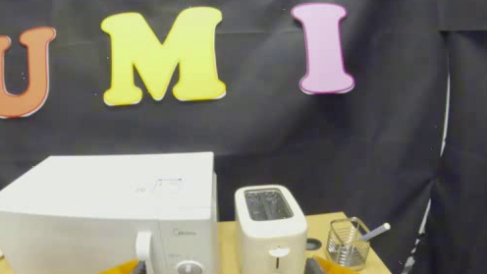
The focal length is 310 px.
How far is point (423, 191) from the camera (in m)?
0.941
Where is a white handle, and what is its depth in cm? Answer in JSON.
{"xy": [145, 235], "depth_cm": 44.2}
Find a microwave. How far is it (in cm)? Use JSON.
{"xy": [97, 210], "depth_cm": 46.1}
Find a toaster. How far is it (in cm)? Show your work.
Location: (272, 227)
Opposite edges: (237, 237), (306, 234)
Span in pixels = √((306 − 237)² + (237 − 234)²) = 69 px
True span ≈ 12.8 cm
Depth = focal length × true span ÷ span in pixels = 310 × 12.8 ÷ 69 = 57.5 cm
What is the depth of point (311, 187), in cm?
95.2
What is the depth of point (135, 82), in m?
0.885
